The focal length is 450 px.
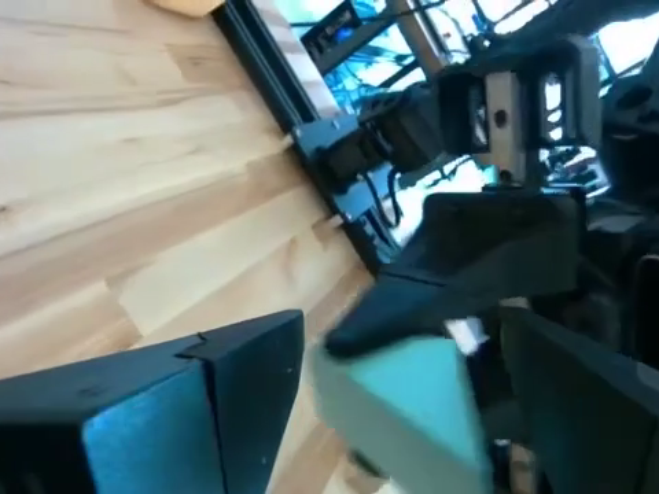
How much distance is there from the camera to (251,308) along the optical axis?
374 millimetres

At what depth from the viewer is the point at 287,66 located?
57.1 cm

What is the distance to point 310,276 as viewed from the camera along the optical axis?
454 mm

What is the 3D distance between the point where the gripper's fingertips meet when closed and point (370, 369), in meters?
0.014

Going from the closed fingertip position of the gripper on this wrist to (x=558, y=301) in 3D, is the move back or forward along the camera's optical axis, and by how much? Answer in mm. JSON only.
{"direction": "forward", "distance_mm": 43}

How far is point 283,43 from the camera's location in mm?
632

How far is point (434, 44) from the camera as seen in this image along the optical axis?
5.444 feet

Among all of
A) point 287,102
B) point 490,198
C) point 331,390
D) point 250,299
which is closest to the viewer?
point 331,390

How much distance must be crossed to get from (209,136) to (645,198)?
35.4 centimetres

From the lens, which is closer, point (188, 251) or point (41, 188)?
point (41, 188)

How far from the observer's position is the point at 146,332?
293mm

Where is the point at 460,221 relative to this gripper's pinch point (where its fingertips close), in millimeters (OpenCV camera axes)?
(27, -29, 43)

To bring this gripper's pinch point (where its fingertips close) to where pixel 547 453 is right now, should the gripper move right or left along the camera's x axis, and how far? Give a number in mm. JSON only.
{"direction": "right", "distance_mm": 24}

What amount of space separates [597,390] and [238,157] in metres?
0.416

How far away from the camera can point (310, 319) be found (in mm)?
426

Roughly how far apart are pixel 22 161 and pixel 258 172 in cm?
21.4

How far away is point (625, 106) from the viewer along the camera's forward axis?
0.221 metres

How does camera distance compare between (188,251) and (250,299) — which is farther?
(250,299)

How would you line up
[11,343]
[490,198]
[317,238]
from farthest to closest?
[317,238], [11,343], [490,198]

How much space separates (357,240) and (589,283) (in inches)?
15.80

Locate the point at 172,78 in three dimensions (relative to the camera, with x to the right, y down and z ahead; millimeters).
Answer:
(-143, -154, 418)

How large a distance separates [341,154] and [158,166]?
0.220m

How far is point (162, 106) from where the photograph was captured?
0.393 meters

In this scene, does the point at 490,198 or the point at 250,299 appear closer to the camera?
the point at 490,198

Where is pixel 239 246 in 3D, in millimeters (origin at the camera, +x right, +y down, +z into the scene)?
(-77, -1, 393)

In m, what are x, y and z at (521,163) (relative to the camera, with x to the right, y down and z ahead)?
(0.065, -0.028, 0.146)
